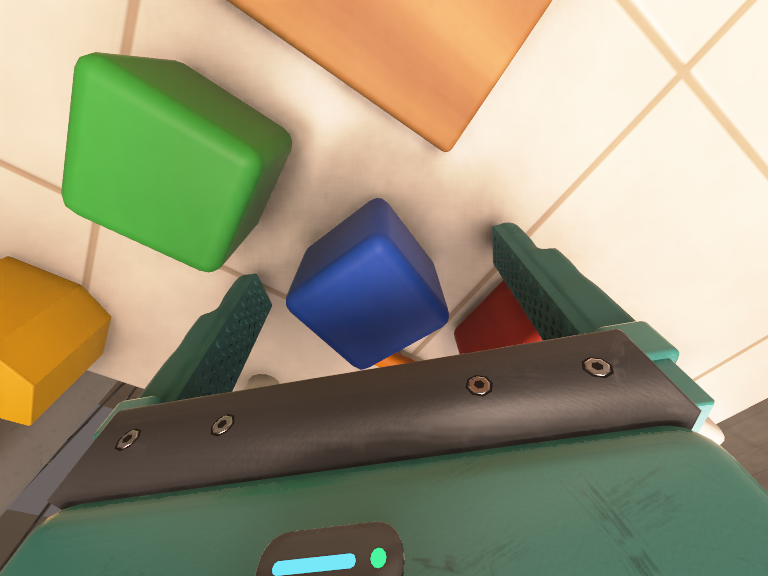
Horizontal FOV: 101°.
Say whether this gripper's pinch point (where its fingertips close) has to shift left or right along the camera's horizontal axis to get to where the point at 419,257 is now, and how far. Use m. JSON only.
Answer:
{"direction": "right", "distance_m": 0.020}

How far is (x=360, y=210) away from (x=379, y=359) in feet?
0.21

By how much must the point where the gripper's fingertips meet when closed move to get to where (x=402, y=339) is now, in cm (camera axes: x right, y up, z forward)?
(1.2, -3.0, -2.3)

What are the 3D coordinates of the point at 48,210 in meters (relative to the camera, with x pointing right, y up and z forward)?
(-0.156, 0.036, 0.148)

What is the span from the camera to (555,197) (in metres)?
0.15

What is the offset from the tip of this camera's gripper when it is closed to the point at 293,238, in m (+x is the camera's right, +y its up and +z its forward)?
(-0.041, 0.015, 0.006)

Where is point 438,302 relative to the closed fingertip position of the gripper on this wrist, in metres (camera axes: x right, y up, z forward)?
(0.026, -0.015, -0.029)

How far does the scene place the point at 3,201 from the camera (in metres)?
0.15

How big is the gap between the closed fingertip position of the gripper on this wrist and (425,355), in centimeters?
8.0

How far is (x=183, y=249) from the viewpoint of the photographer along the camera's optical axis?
0.346 feet

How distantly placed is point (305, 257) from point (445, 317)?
0.07m

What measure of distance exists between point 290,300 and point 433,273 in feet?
0.21

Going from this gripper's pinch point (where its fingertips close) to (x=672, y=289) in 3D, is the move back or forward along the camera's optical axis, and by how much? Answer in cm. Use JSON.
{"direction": "forward", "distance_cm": 2.6}

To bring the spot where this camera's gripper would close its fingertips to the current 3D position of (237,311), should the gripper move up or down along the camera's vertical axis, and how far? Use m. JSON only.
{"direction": "down", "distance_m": 0.019}

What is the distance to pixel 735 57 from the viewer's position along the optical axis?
0.12 m

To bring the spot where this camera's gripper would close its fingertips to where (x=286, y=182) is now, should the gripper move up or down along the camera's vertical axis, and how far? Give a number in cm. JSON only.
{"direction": "up", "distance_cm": 3.8}

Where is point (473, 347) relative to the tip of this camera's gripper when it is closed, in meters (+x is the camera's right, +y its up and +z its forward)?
(0.051, -0.040, 0.011)

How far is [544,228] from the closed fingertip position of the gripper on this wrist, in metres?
0.09

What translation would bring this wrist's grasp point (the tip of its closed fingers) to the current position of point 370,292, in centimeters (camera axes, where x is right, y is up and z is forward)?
(-0.1, -1.1, -3.6)

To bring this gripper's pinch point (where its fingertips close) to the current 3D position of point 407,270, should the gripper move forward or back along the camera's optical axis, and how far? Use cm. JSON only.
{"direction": "back", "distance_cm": 3.9}
